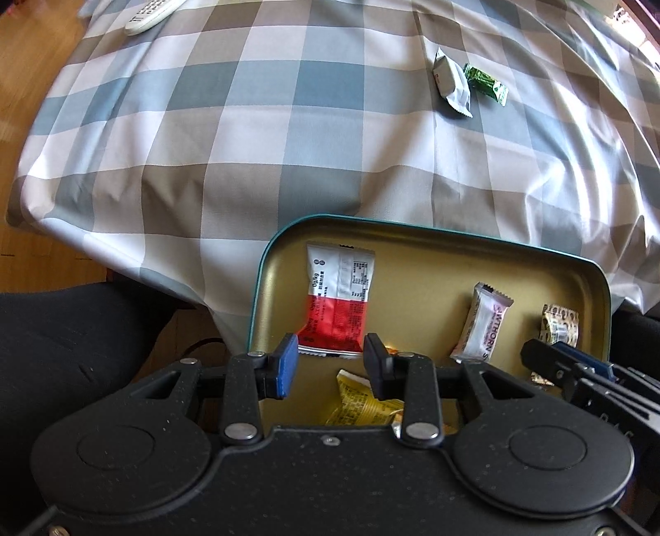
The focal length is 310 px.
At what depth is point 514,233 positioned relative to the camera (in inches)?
9.13

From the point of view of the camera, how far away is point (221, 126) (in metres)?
0.235

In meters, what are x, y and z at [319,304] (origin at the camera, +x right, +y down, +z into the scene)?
(-0.009, 0.023, 0.196)

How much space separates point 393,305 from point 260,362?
0.130m

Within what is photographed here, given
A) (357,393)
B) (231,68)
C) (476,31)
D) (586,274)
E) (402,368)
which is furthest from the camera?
(476,31)

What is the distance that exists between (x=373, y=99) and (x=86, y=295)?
299 millimetres

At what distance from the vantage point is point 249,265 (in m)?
0.231

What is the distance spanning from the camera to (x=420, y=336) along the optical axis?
0.213m

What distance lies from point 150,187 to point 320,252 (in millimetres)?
160

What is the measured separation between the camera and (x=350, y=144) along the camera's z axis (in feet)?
0.786

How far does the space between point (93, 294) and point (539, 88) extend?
0.523m

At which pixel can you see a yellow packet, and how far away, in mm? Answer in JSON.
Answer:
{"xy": [359, 404], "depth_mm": 182}

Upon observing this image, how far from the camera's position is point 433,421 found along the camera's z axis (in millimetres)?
62

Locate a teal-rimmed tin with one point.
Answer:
(412,224)

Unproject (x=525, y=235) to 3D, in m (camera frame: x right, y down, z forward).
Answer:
(0.169, -0.030, 0.233)

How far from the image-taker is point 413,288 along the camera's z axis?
216 millimetres

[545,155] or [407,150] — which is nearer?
[407,150]

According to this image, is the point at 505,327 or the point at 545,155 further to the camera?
the point at 545,155

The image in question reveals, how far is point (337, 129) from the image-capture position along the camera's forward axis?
9.49 inches

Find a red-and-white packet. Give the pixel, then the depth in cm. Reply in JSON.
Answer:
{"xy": [338, 304], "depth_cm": 19.9}
